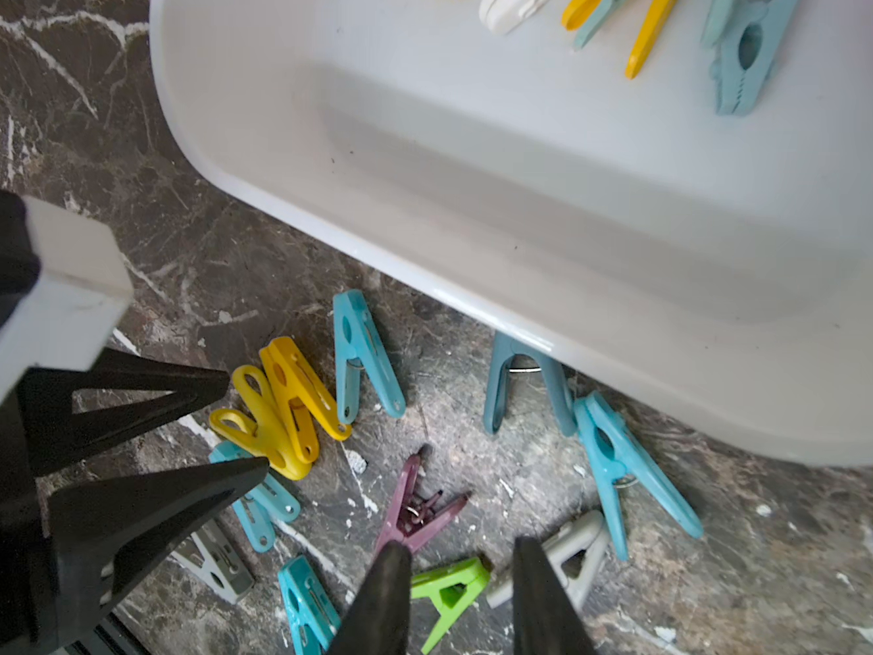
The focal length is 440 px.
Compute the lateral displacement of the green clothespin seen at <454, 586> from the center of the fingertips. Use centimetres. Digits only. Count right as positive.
-0.3
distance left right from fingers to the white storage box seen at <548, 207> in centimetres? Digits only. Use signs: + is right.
3.2
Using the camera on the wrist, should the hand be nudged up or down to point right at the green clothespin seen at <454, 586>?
down
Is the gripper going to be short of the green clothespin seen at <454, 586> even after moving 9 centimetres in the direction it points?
No.
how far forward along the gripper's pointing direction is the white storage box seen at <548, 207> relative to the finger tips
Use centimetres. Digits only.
10.1
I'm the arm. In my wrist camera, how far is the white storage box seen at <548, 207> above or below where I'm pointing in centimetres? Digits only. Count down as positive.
-4.7
